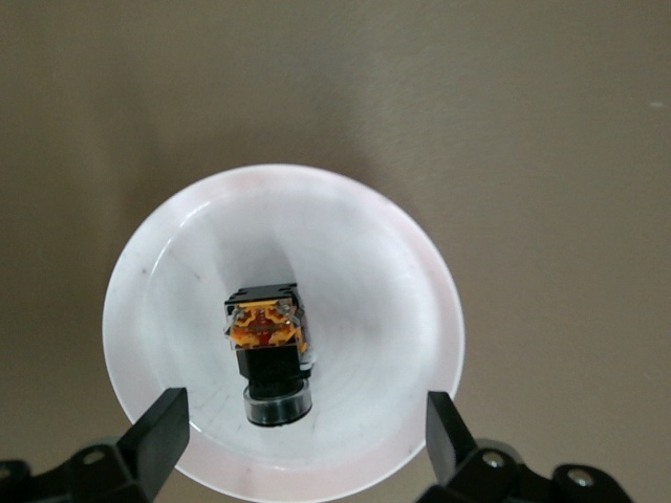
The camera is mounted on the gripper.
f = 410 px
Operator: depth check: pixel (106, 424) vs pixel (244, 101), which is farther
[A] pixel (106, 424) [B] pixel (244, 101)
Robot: A
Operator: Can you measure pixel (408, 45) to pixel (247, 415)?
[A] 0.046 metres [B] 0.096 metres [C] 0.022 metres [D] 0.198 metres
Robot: D
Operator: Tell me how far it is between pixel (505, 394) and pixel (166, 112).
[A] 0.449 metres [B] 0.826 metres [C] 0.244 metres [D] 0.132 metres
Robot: C
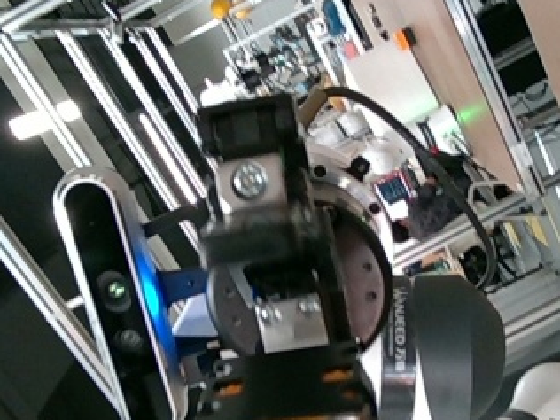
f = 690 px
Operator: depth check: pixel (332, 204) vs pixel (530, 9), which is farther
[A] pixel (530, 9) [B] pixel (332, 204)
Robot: A
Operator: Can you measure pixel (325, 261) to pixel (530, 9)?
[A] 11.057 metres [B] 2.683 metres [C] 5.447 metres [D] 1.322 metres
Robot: D
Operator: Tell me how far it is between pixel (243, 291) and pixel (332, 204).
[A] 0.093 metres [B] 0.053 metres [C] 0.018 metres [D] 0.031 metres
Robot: A
